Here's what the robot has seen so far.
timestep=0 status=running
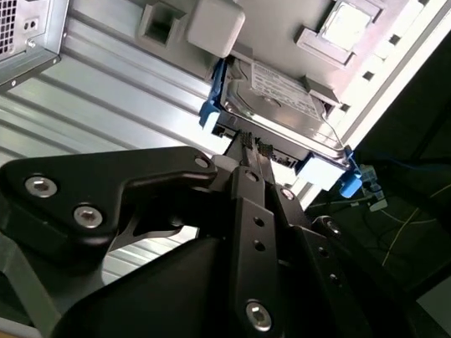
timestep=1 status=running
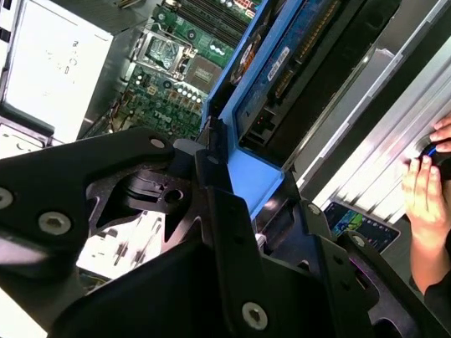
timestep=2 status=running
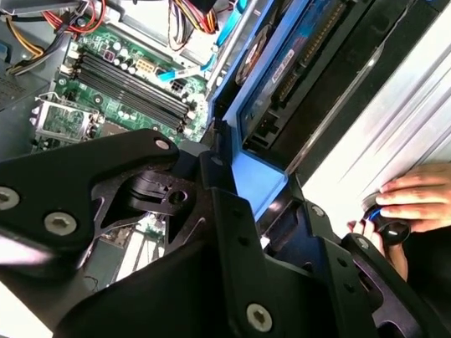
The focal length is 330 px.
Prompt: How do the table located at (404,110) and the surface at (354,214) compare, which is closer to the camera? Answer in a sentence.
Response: For the table located at (404,110) versus the surface at (354,214), closer to the camera is the table located at (404,110).

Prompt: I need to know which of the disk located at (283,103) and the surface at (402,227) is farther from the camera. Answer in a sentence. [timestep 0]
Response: Given the disk located at (283,103) and the surface at (402,227), the farther one from the lens is the surface at (402,227).

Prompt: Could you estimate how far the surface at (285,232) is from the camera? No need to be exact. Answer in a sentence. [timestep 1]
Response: Relative to the camera, the surface at (285,232) sits at a depth of 12 cm.

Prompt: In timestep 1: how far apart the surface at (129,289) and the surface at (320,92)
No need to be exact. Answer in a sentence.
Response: The segment joining the surface at (129,289) and the surface at (320,92) has a length of 10 cm.

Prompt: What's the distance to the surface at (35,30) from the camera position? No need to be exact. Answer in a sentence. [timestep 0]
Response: The camera depth at the surface at (35,30) is 31 cm.

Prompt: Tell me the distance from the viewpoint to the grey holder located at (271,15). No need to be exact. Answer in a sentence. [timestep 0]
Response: The z-distance from the camera to the grey holder located at (271,15) is 31 cm.

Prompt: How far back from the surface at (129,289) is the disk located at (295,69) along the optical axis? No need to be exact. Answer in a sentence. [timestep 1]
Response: Relative to the surface at (129,289), the disk located at (295,69) is further back by 6 cm.

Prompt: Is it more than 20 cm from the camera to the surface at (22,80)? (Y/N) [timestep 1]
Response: Y

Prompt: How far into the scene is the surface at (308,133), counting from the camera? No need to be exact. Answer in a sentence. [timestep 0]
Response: The picture puts the surface at (308,133) at a depth of 23 cm.

